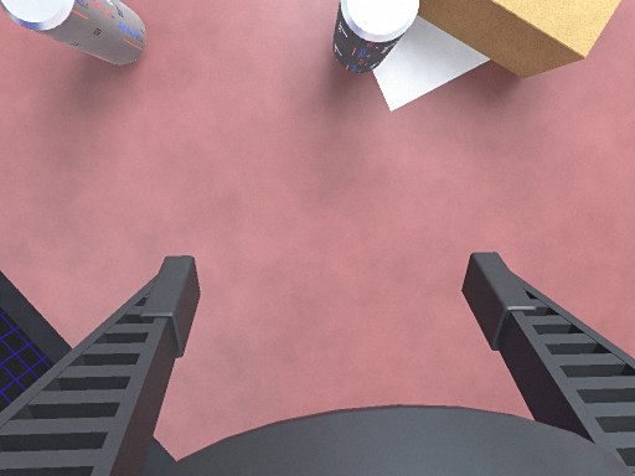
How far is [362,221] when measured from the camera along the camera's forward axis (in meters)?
0.452

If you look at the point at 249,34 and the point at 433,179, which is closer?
the point at 249,34

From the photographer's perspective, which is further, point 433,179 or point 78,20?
point 433,179

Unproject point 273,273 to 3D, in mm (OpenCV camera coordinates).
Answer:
(-47, 38, 463)

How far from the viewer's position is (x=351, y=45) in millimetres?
326

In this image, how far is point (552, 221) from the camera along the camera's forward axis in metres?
0.454

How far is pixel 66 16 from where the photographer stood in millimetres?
290

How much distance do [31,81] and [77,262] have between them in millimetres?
185

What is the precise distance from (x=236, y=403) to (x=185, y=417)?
0.062 m

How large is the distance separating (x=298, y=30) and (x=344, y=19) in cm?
13.6

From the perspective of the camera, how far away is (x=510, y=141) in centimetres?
43.7

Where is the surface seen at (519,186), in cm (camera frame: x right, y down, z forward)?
(20.9, -5.3, 44.6)

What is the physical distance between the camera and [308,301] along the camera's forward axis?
470 millimetres

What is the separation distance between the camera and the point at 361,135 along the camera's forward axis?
1.425 feet

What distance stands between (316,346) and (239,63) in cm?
30.7

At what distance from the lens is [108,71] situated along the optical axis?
42.0 cm

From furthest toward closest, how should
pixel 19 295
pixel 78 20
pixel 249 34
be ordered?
pixel 19 295
pixel 249 34
pixel 78 20
